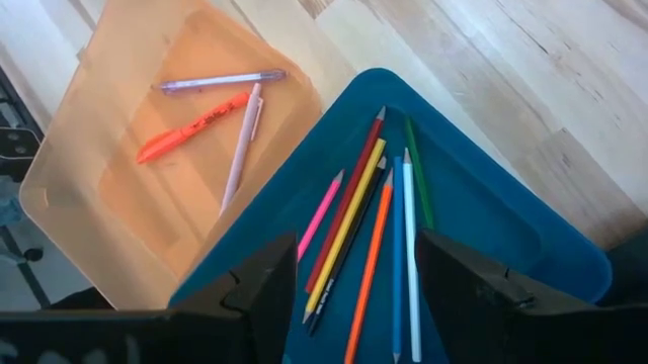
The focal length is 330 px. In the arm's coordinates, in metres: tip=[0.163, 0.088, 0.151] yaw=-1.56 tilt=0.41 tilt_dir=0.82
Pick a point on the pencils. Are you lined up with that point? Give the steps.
Pencils: at (352, 231)
Spot straight below the gripper: (398, 192)
Gap right in the image ≈ -0.037 m
Gap up in the image ≈ -0.034 m
Image right, in the arm's axes = (cos(yaw), sin(yaw)) = (cos(-1.56), sin(-1.56)) = (0.011, -1.000)
Image up, in the arm's axes = (-sin(yaw), cos(yaw)) = (1.000, 0.011)
Move = gap right · image right + gap up · image up = -0.037 · (0.011, -1.000) + (-0.034) · (1.000, 0.011) = (-0.034, 0.037) m
New position = tip + move = (0.163, 0.088) + (-0.034, 0.037) = (0.129, 0.125) m
Length of the move = √((-0.034)² + 0.037²) = 0.050 m
Lined up (within 0.02 m)? 0.050 ≥ 0.02, so no
